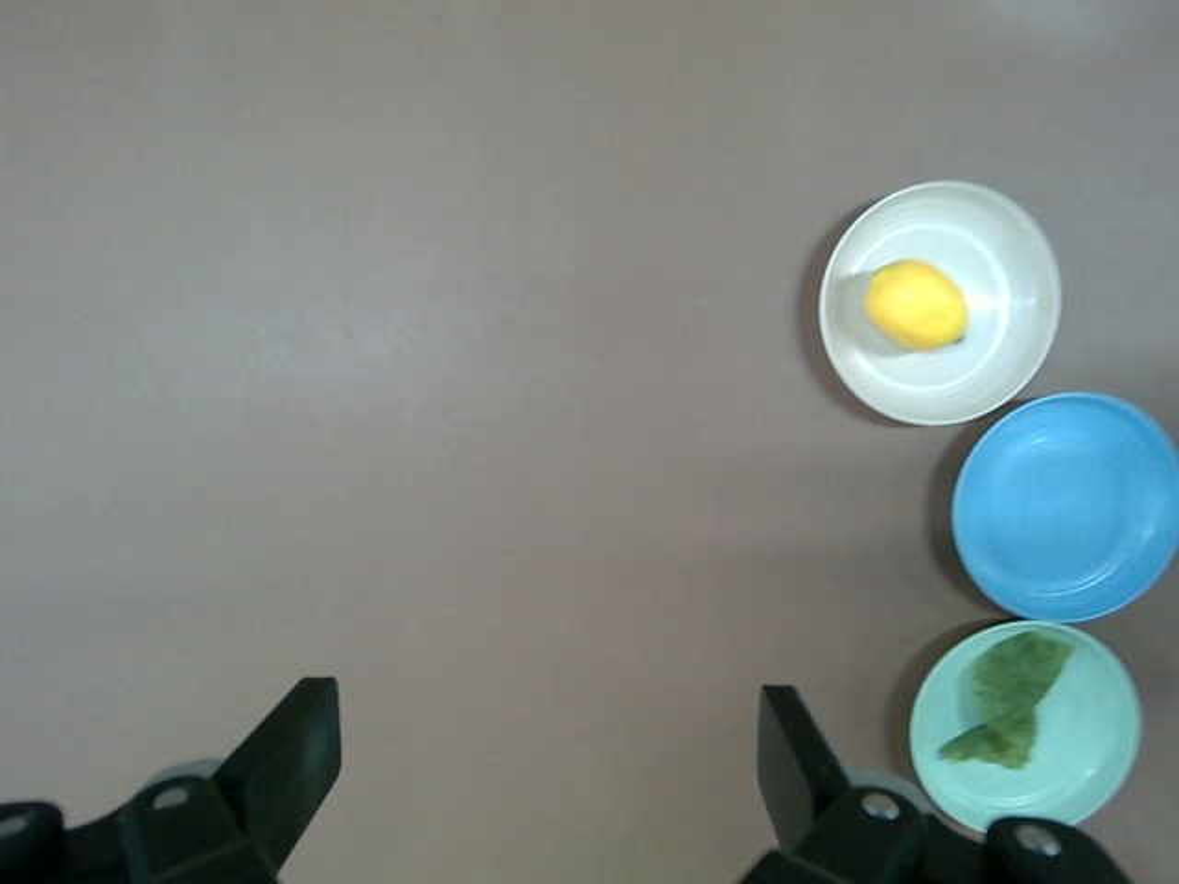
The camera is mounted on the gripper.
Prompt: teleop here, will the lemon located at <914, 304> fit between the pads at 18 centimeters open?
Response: yes

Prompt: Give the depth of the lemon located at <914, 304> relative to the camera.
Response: Its depth is about 54.6 centimeters.

